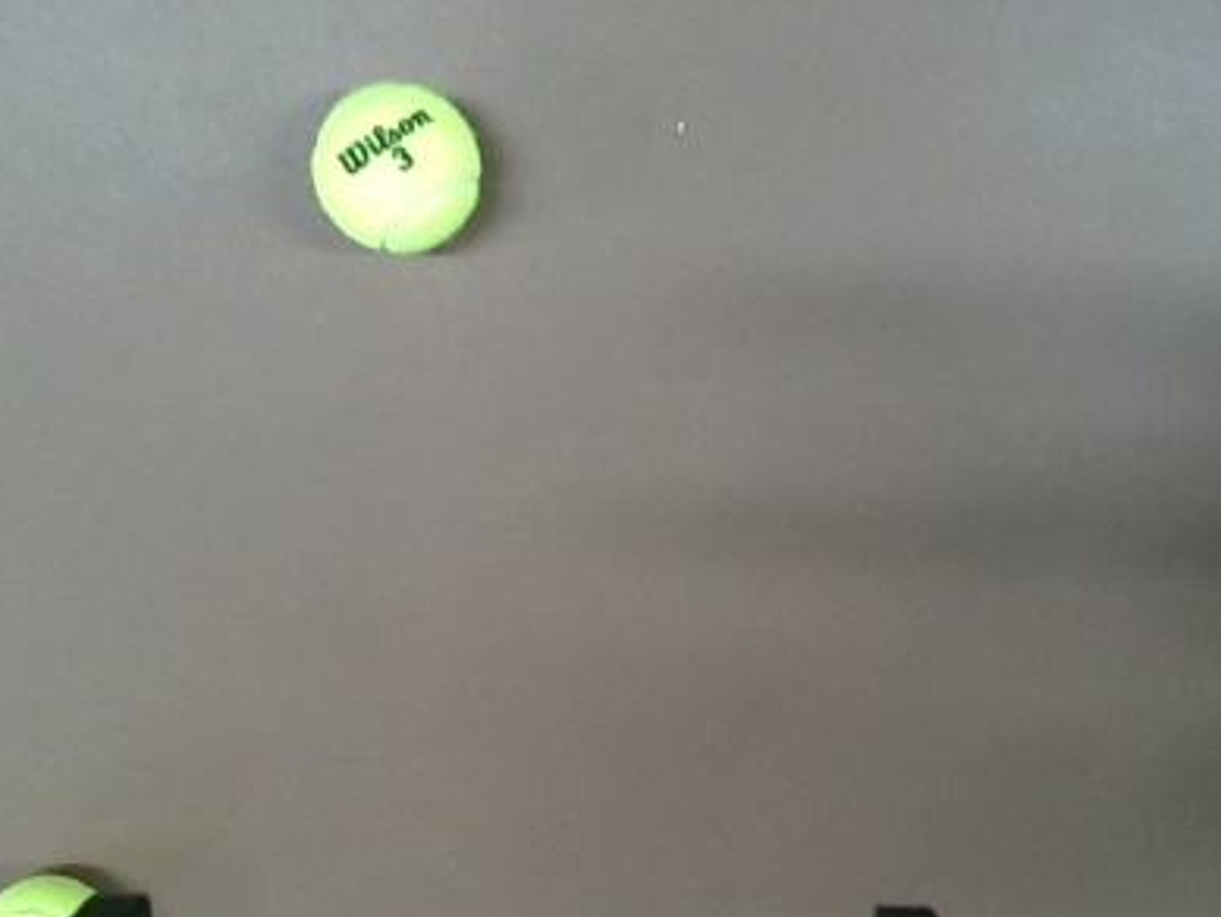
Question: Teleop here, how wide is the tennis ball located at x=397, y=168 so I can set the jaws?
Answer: Roughly 6.6 centimetres

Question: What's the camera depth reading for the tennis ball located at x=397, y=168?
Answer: Roughly 47.8 centimetres

